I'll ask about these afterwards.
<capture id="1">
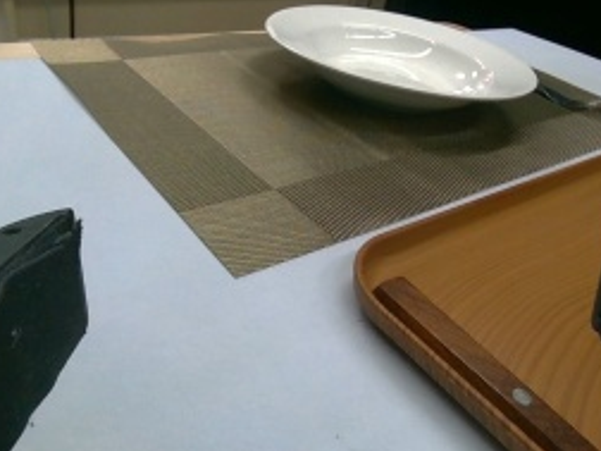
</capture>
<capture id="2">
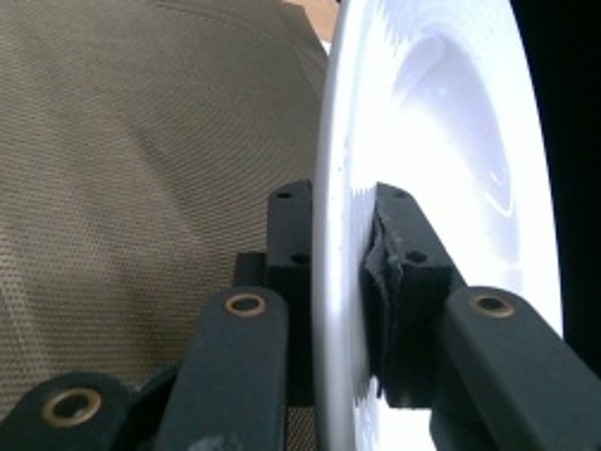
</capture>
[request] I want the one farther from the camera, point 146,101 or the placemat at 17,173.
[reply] point 146,101
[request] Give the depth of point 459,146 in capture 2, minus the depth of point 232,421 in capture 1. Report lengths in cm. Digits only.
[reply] 4.6
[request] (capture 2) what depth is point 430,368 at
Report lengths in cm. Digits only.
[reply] 8.5
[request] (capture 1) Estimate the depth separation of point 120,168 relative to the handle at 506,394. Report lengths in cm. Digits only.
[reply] 10.0
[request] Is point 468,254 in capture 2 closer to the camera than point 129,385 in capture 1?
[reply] No
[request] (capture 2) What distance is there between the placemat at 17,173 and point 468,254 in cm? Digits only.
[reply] 17.3
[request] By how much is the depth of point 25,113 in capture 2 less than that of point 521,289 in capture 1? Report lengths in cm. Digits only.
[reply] 3.3
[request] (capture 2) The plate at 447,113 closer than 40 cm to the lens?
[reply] Yes
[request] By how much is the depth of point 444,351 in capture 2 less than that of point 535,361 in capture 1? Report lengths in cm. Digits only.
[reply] 11.8
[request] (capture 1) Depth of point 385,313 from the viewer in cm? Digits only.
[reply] 18.7
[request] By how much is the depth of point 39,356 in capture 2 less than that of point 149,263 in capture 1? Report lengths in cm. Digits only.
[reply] 4.7
